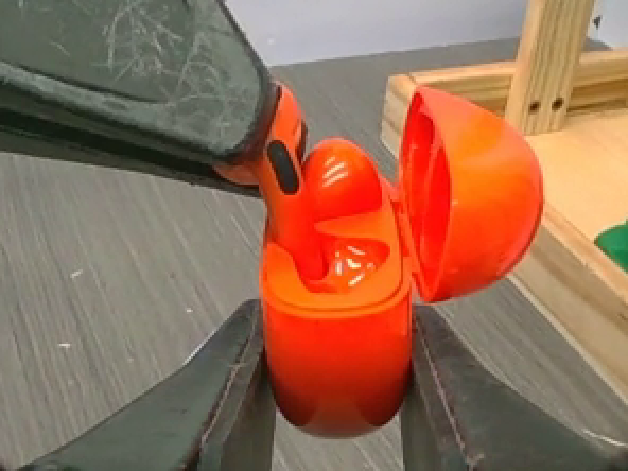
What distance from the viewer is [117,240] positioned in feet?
1.608

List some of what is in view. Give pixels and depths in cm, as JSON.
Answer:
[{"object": "red charging case", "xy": [340, 332], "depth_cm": 10.4}]

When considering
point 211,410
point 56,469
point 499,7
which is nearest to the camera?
point 56,469

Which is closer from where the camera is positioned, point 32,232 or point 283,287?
point 283,287

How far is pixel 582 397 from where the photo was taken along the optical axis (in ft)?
1.354

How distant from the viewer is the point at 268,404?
0.426ft

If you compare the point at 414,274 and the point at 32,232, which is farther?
the point at 32,232

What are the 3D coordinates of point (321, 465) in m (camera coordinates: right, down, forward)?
(0.004, 0.101, 0.369)

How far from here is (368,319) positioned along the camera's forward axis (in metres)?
0.104

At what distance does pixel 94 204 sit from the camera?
0.517 m

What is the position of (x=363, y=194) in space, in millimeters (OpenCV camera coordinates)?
(7, -6, 123)

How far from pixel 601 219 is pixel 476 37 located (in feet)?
1.181

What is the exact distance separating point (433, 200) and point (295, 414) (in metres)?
0.035

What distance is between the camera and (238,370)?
111mm

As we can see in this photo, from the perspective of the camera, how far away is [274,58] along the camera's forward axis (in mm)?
765

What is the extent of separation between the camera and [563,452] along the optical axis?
0.078 metres

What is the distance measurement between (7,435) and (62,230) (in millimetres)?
153

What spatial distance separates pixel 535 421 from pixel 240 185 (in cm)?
5.7
